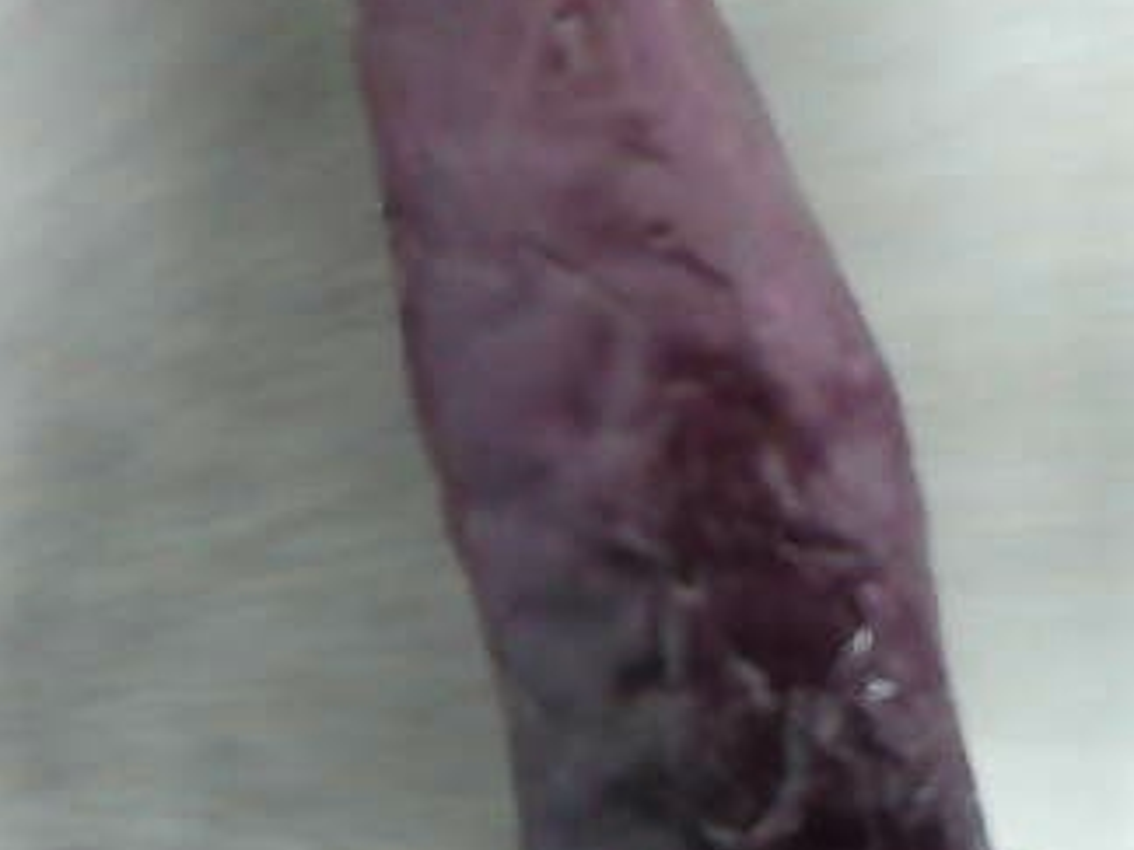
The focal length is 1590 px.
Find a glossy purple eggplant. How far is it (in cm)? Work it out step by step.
Position in the image: (680, 634)
Edge pixels: (484, 634), (925, 555)
Size in pixels = sqrt((925 - 484)**2 + (634 - 555)**2) = 448 px
Real size ~ 2.9 cm
Depth = focal length * real size / size in pixels = 1590 * 2.9 / 448 = 10.3 cm
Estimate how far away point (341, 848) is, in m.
0.153
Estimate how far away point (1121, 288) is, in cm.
16.9
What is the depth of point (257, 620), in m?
0.150
